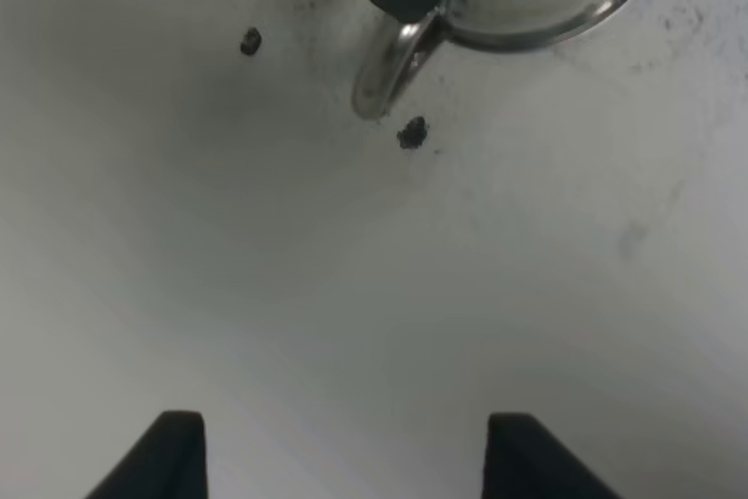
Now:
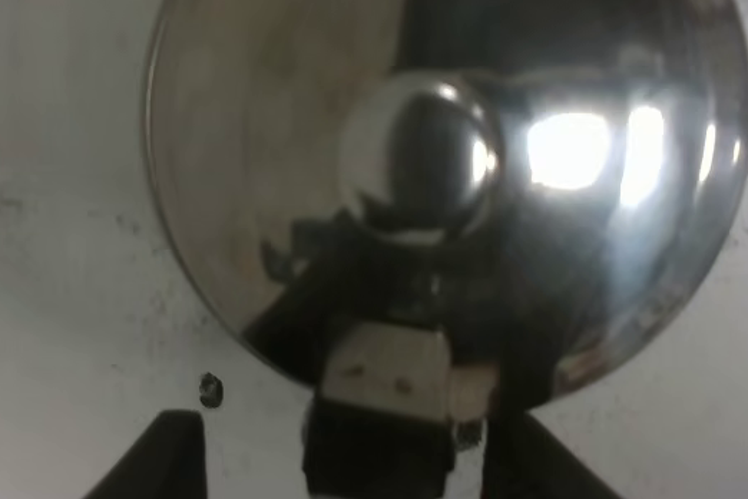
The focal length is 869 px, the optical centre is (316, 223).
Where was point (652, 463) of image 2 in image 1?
[522, 200]
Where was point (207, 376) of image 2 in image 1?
[251, 30]
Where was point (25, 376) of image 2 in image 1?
out of view
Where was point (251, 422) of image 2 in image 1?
[268, 75]
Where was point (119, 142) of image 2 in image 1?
out of view
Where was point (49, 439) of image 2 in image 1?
[116, 33]
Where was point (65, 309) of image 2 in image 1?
out of view
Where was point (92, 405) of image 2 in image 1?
[160, 20]
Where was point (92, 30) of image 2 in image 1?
out of view
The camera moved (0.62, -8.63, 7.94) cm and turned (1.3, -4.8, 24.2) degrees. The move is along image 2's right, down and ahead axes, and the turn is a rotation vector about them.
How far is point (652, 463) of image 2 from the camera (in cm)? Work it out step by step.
Same point in image 1: (522, 200)
Lens distortion: small
With the camera's turn undone = (522, 200) rotated by (-1.3, 4.8, -24.2) degrees = (574, 119)
Shift in y = 119 - 463 = -344 px
Pixels from centre = 119 - 223 = -104 px
Depth = (focal length * move down - pixels from centre * move ahead) / shift = (869 * (-8.63) - (-104) * 7.94) / (-344) = (-7499.47 - (-825.76)) / (-344) = -6673.71 / (-344) = 19.4 cm
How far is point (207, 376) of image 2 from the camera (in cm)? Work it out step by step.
Same point in image 1: (251, 30)
Lens distortion: small
With the camera's turn undone = (251, 30) rotated by (-1.3, 4.8, -24.2) degrees = (253, 79)
Shift in y = 79 - 376 = -297 px
Pixels from centre = 79 - 223 = -144 px
Depth = (focal length * move down - pixels from centre * move ahead) / shift = (869 * (-8.63) - (-144) * 7.94) / (-297) = (-7499.47 - (-1143.36)) / (-297) = -6356.11 / (-297) = 21.4 cm
